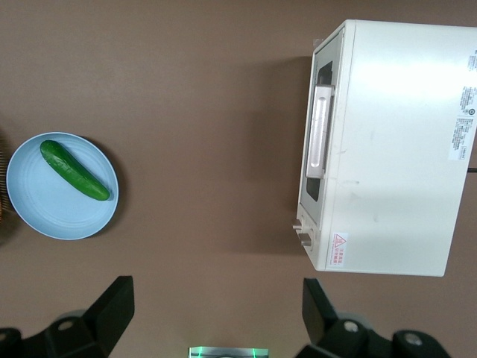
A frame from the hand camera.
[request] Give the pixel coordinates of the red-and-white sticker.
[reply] 338,250
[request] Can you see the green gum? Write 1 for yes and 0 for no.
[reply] 0
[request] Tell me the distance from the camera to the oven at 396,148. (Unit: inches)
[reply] about 16 inches
